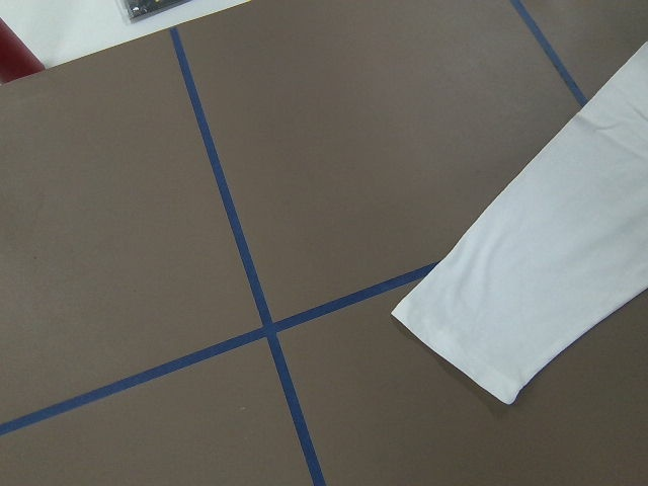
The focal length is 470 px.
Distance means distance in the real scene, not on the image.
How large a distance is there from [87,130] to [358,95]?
0.314m

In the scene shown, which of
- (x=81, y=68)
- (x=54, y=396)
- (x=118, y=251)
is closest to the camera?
(x=54, y=396)

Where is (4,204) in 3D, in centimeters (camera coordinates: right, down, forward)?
(-35.3, -4.6, 51.7)

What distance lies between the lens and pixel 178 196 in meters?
0.507

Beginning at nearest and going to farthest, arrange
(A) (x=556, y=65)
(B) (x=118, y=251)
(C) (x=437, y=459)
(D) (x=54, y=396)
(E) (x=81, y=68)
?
(C) (x=437, y=459), (D) (x=54, y=396), (B) (x=118, y=251), (A) (x=556, y=65), (E) (x=81, y=68)

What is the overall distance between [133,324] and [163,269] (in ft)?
0.199

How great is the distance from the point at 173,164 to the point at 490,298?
1.183 feet

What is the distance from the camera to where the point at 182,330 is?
45.9 cm

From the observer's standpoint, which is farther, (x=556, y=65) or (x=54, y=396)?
(x=556, y=65)

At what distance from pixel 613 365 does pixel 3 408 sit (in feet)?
1.867

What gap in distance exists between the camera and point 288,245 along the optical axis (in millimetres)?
482

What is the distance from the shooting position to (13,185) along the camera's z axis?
1.718 feet

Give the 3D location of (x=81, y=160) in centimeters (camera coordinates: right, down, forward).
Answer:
(-27.3, -9.6, 52.9)

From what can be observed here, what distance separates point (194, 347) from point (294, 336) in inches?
3.79

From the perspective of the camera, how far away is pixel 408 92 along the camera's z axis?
0.532 meters

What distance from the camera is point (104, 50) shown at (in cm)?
57.8

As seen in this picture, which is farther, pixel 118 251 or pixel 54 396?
pixel 118 251

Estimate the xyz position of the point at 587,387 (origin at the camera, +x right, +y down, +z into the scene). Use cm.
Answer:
(23.5, 12.7, 42.0)

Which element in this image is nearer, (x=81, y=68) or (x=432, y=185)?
(x=432, y=185)

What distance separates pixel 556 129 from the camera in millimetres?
506

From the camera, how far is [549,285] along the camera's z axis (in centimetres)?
45.2

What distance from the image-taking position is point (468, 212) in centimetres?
48.1

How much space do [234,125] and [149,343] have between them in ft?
0.829
